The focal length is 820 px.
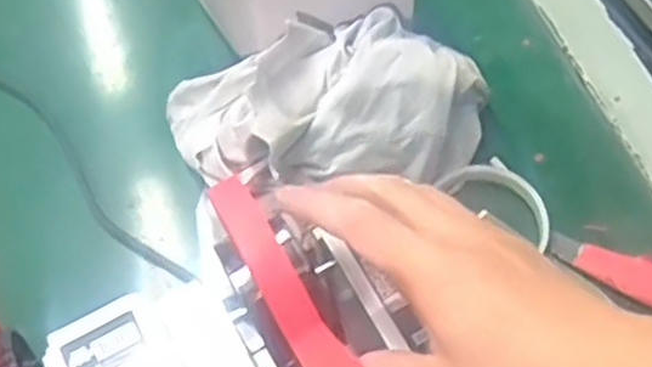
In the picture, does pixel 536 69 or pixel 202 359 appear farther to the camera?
pixel 536 69

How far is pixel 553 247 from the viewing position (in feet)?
1.717

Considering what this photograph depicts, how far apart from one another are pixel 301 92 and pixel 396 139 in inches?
2.59

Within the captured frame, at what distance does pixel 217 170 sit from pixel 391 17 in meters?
0.156

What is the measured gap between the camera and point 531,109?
1.914 feet

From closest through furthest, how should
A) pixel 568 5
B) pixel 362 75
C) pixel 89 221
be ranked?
pixel 362 75 → pixel 89 221 → pixel 568 5

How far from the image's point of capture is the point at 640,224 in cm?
52.9

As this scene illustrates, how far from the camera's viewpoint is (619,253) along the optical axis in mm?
519

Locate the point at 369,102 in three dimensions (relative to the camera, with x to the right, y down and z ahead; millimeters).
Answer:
(27, -49, 496)

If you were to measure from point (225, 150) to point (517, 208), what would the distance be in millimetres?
198

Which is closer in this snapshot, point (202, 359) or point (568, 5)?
point (202, 359)

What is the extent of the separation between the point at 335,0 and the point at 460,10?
0.129 metres

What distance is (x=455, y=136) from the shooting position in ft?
1.759

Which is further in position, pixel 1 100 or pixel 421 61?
pixel 1 100

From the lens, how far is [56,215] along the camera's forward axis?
1.810 feet

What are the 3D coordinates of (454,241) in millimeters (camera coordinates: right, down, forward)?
(47, 21, 297)

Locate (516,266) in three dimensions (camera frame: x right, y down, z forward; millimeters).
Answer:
(68, 30, 291)

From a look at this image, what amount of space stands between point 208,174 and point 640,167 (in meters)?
0.289

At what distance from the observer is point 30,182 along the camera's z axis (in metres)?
0.565

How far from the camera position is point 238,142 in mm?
499

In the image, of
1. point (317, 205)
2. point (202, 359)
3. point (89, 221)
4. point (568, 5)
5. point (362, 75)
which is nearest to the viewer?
point (317, 205)

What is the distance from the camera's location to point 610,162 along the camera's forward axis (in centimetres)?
55.6

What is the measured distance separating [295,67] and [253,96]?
0.128ft
